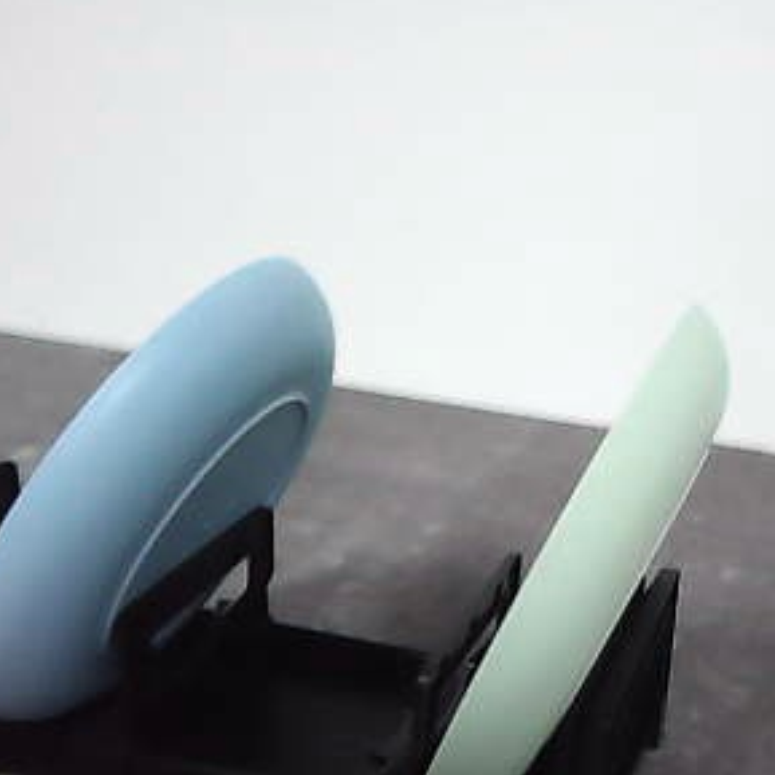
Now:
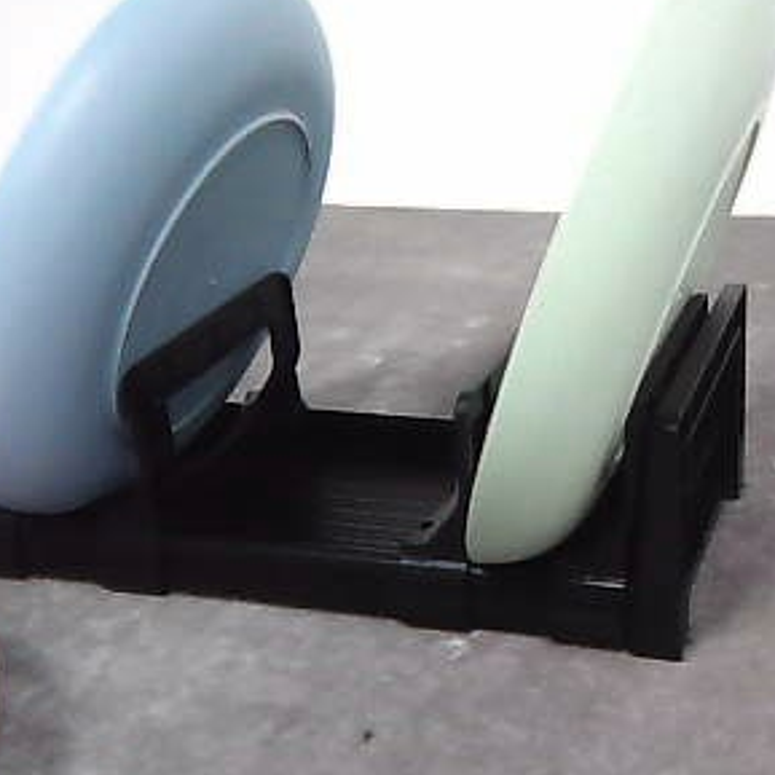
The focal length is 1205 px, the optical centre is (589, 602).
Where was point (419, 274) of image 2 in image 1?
[383, 470]
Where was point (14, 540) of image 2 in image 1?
out of view
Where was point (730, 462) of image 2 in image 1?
[653, 718]
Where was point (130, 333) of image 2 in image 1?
[130, 585]
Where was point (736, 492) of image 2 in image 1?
[655, 741]
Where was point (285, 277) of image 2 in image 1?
[268, 509]
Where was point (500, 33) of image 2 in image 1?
[479, 254]
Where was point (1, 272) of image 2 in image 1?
[29, 544]
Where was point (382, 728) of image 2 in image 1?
out of view
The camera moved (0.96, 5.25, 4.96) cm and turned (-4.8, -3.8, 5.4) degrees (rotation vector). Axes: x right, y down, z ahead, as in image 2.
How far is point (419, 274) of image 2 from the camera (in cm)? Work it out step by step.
Same point in image 1: (383, 470)
Lens distortion: small
With the camera's turn undone = (383, 470) rotated by (4.8, 3.8, -5.4) degrees = (446, 385)
Disparity in y = 385 − 274 = 111 px
Pixels from centre = 385 − 602 = -217 px
Depth = (focal length × move down − pixels from centre × move ahead) / disparity = (1205 × 5.25 − (-217) × 4.96) / 111 = (6326.25 − (-1076.32)) / 111 = 7402.57 / 111 = 66.7 cm
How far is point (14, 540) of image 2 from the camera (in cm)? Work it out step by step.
Same point in image 1: out of view, so can't triangulate
Depth ≈ 41.3 cm
